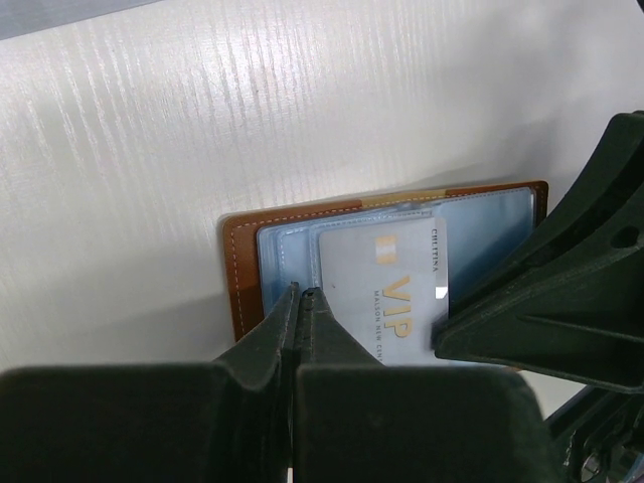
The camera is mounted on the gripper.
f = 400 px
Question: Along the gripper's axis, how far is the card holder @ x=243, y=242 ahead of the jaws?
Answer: It's 0.011 metres.

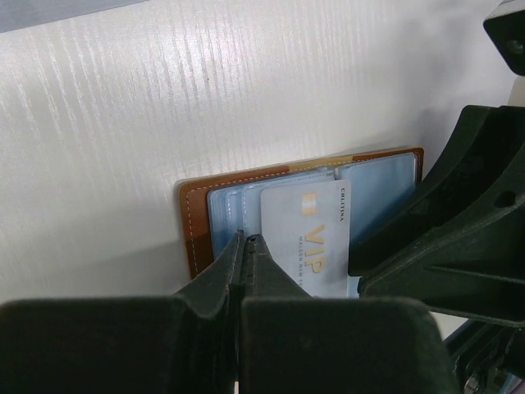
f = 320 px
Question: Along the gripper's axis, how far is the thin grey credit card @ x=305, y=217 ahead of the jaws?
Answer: It's 0.018 metres.

